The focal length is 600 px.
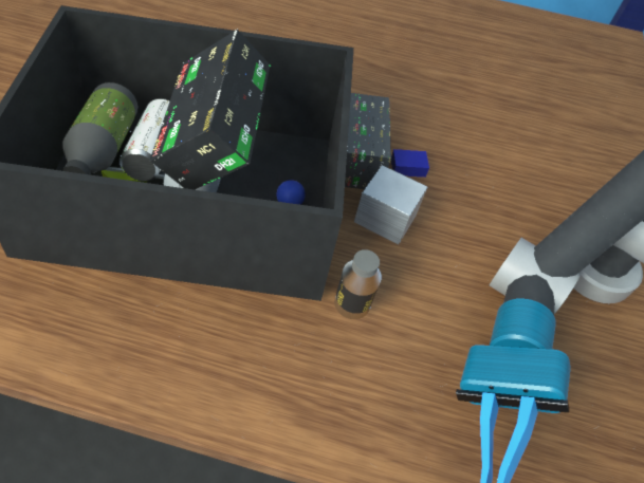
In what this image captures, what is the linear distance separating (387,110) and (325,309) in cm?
32.3

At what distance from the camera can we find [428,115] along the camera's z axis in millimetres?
1006

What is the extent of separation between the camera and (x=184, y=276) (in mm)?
742

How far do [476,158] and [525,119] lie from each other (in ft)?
0.47

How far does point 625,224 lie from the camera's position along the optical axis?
688 mm

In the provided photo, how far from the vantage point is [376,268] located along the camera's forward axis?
2.258 feet

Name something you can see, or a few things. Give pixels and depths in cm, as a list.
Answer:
- box (367, 138): 84.8 cm
- bottle (357, 285): 69.8 cm
- ball (291, 192): 81.3 cm

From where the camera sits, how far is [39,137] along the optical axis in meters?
0.76

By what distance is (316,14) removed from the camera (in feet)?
3.75

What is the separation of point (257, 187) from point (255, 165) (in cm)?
4.4

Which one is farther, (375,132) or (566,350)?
(375,132)

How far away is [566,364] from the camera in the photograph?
2.086ft

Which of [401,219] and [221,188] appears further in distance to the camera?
[221,188]

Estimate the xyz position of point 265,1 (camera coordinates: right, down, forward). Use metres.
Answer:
(-0.109, -0.467, 1.149)

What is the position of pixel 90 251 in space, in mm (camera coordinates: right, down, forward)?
(-280, 11, 713)

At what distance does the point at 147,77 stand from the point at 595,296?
69.1 cm

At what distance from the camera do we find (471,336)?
0.76 m

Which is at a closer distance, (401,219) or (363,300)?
(363,300)
